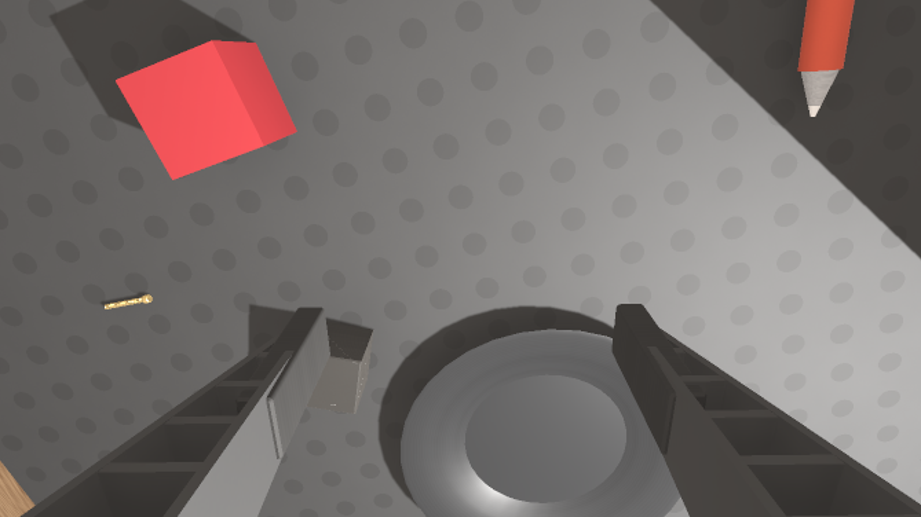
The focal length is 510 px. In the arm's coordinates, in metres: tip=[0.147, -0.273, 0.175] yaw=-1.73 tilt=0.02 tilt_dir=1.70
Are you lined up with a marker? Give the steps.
Marker: pixel (829, 10)
Going straight down, the gripper lands at: (475, 178)
Offset right in the picture ≈ 0.155 m
Offset up in the picture ≈ 0.078 m
Picture right, in the arm's axes = (cos(yaw), sin(yaw)) = (cos(-1.73), sin(-1.73)) = (-0.159, -0.987)
Picture up, in the arm's axes = (-sin(yaw), cos(yaw)) = (0.987, -0.159)
Move = offset right × picture right + offset up × picture up = 0.155 × (-0.159, -0.987) + 0.078 × (0.987, -0.159) = (0.052, -0.165) m
Target = tip + move = (0.147, -0.273) + (0.052, -0.165) = (0.199, -0.438) m
Length of the move = √(0.052² + (-0.165)²) = 0.173 m
Lined up (within 0.02 m)? 0.173 ≥ 0.02, so no
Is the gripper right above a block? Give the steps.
Block: pixel (207, 105)
Going straight down, the gripper lands at: (475, 178)
Offset right in the picture ≈ -0.111 m
Offset up in the picture ≈ 0.042 m
Picture right, in the arm's axes = (cos(yaw), sin(yaw)) = (cos(-1.73), sin(-1.73)) = (-0.159, -0.987)
Picture up, in the arm's axes = (-sin(yaw), cos(yaw)) = (0.987, -0.159)
Move = offset right × picture right + offset up × picture up = -0.111 × (-0.159, -0.987) + 0.042 × (0.987, -0.159) = (0.059, 0.103) m
Target = tip + move = (0.147, -0.273) + (0.059, 0.103) = (0.206, -0.170) m
Length of the move = √(0.059² + 0.103²) = 0.119 m
Lined up (within 0.02 m)? 0.119 ≥ 0.02, so no
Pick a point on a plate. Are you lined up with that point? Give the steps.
Plate: pixel (536, 450)
Going straight down, the gripper lands at: (475, 178)
Offset right in the picture ≈ 0.039 m
Offset up in the picture ≈ -0.177 m
Picture right, in the arm's axes = (cos(yaw), sin(yaw)) = (cos(-1.73), sin(-1.73)) = (-0.159, -0.987)
Picture up, in the arm's axes = (-sin(yaw), cos(yaw)) = (0.987, -0.159)
Move = offset right × picture right + offset up × picture up = 0.039 × (-0.159, -0.987) + (-0.177) × (0.987, -0.159) = (-0.181, -0.010) m
Target = tip + move = (0.147, -0.273) + (-0.181, -0.010) = (-0.034, -0.283) m
Length of the move = √((-0.181)² + (-0.010)²) = 0.181 m
Lined up (within 0.02 m)? 0.181 ≥ 0.02, so no
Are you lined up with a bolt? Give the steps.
Bolt: pixel (130, 301)
Going straight down, the gripper lands at: (475, 178)
Offset right in the picture ≈ -0.199 m
Offset up in the picture ≈ -0.069 m
Picture right, in the arm's axes = (cos(yaw), sin(yaw)) = (cos(-1.73), sin(-1.73)) = (-0.159, -0.987)
Picture up, in the arm's axes = (-sin(yaw), cos(yaw)) = (0.987, -0.159)
Move = offset right × picture right + offset up × picture up = -0.199 × (-0.159, -0.987) + (-0.069) × (0.987, -0.159) = (-0.036, 0.207) m
Target = tip + move = (0.147, -0.273) + (-0.036, 0.207) = (0.111, -0.066) m
Length of the move = √((-0.036)² + 0.207²) = 0.210 m
Lined up (within 0.02 m)? 0.210 ≥ 0.02, so no
